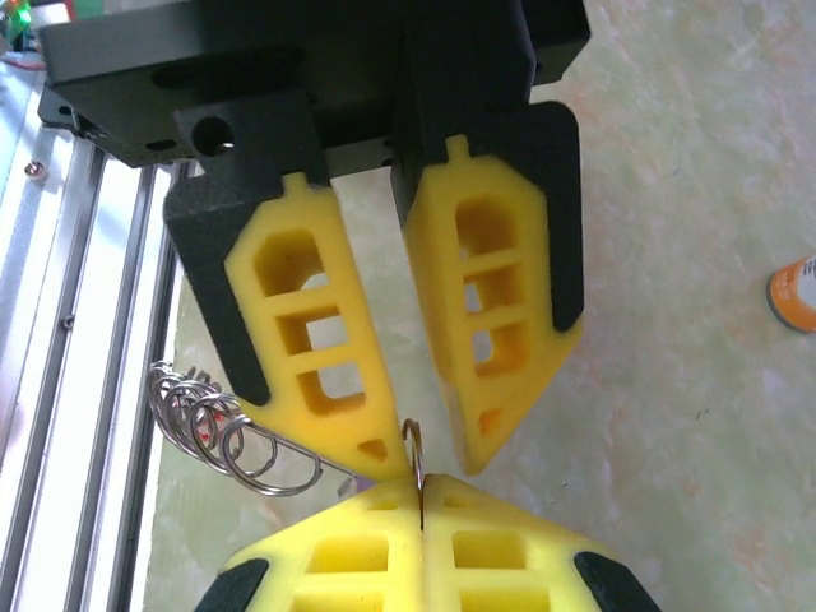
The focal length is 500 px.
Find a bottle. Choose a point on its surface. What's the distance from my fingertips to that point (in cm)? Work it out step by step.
Where the fingertips would meet: pixel (420, 501), depth: about 9.3 cm
Bottle: pixel (792, 286), depth: about 35.0 cm
Ahead = object depth - fingertip depth = 35.0 - 9.3 = 25.7 cm
Right of the fingertips: about 27.0 cm
Down from the fingertips: about -5.1 cm
Distance = sqrt(ahead^2 + right^2 + down^2) = sqrt(25.7^2 + 27.0^2 + (-5.1)^2) = 37.6 cm
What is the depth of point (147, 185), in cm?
30.6
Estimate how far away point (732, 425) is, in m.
0.330
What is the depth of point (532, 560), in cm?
6.6
